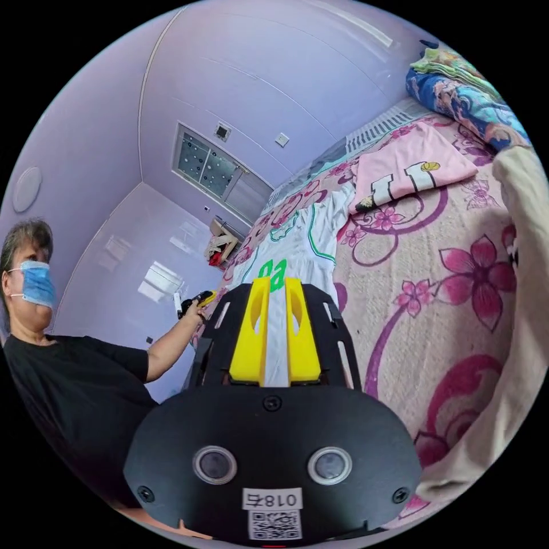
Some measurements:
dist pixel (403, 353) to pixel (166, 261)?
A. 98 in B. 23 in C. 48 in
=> A
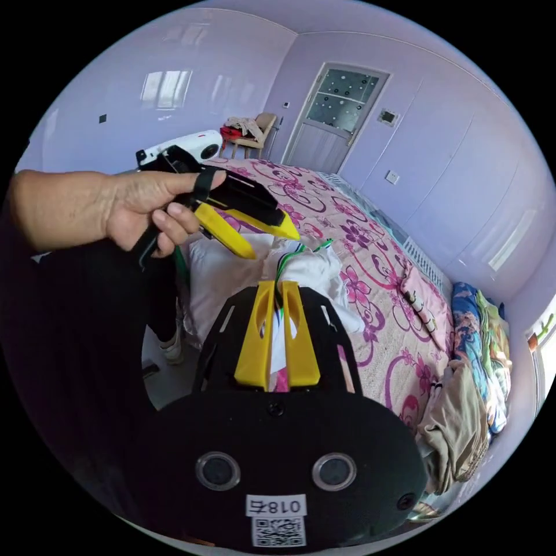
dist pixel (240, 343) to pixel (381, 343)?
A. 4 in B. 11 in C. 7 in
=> B
